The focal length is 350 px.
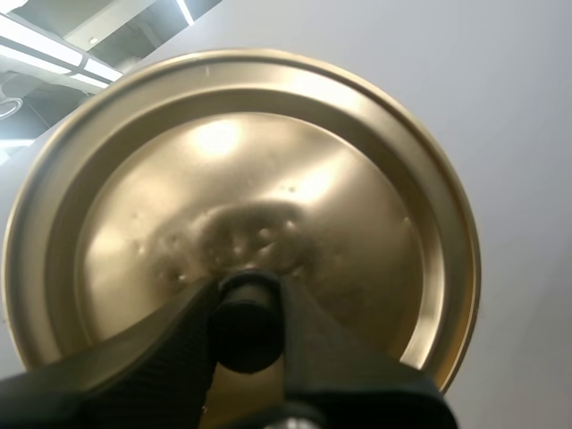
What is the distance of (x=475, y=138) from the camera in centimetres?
39.6

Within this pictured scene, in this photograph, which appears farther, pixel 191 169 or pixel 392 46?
pixel 392 46

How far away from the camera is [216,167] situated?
0.14 meters

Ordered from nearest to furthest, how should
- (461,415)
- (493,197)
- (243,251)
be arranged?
(243,251)
(493,197)
(461,415)

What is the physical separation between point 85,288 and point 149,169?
5.8 centimetres

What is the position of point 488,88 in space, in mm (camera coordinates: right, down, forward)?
(219, -141, 385)

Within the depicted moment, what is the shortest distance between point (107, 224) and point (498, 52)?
1.387ft

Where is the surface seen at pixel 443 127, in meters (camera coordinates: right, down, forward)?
(0.170, -0.097, 0.389)

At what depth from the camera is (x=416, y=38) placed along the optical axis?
36.4cm

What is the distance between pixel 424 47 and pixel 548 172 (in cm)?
21.7

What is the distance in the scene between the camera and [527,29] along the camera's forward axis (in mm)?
375

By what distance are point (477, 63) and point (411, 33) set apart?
0.271 ft

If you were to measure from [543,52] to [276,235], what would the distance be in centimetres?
41.8

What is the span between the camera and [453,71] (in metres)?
0.38

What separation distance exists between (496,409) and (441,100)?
1.460ft

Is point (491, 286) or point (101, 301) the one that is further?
point (491, 286)

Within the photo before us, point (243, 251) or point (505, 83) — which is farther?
point (505, 83)

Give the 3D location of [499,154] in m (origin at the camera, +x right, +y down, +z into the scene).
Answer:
(0.242, -0.070, 0.404)

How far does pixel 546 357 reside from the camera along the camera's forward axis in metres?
0.49

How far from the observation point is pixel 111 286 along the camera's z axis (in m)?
0.15

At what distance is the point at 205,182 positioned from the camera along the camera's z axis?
145mm

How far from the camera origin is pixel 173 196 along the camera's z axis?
0.14m

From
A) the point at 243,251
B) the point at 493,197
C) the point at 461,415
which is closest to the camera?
the point at 243,251
